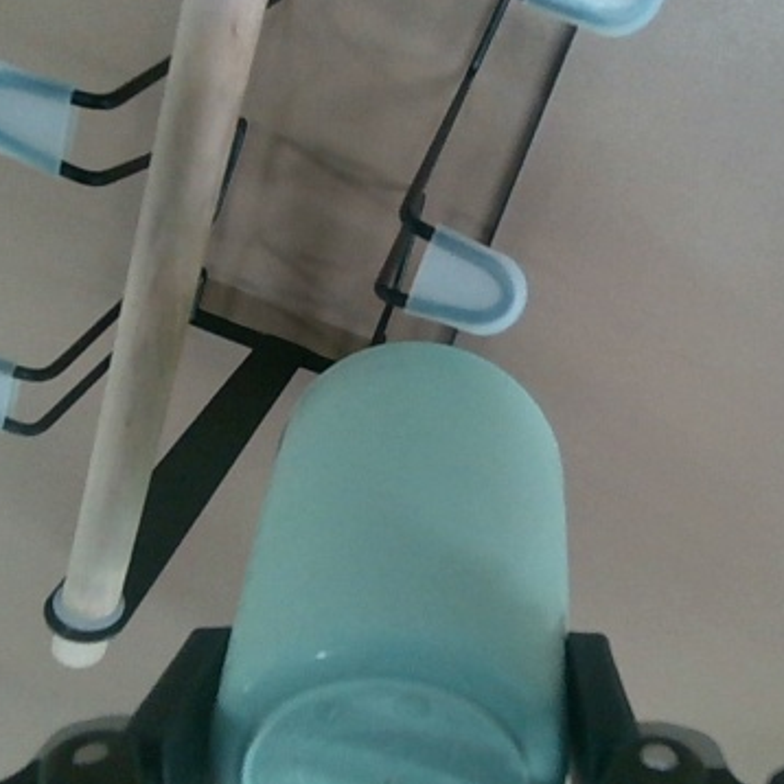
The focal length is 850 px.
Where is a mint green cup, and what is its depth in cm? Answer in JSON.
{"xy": [390, 625], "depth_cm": 12.6}
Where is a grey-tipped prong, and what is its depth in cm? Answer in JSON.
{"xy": [467, 285], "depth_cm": 18.4}
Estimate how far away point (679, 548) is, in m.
0.385
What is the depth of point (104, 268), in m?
0.357
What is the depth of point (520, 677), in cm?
12.7
